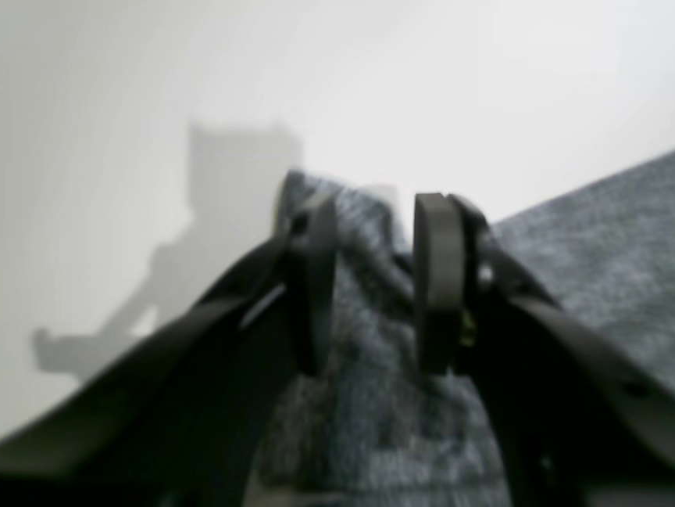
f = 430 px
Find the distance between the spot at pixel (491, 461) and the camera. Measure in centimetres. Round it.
That's 13 cm.

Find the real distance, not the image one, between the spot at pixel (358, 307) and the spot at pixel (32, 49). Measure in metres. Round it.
Around 0.15 m, point to point.

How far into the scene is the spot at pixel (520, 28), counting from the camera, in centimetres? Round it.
Maybe 14 cm.

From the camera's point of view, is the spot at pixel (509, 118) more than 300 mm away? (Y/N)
N.

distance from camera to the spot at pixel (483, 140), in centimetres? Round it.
It's about 14 cm away.

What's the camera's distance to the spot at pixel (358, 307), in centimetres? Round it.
Looks like 15 cm.

